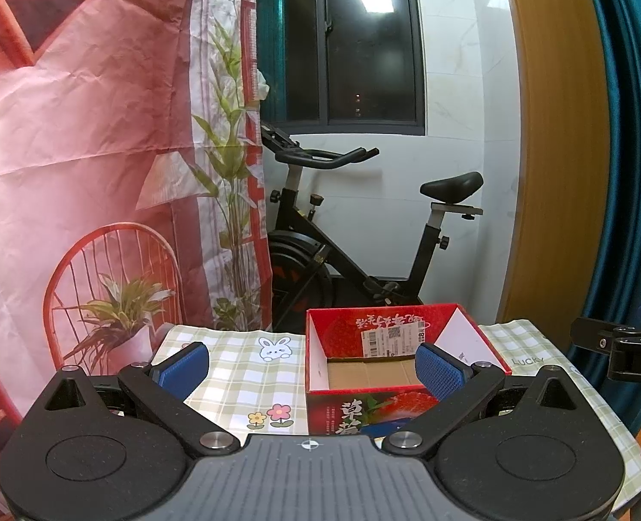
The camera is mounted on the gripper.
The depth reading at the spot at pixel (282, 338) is 75 centimetres.
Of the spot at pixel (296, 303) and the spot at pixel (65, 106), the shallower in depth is the spot at pixel (65, 106).
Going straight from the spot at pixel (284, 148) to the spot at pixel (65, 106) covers 85 centimetres.
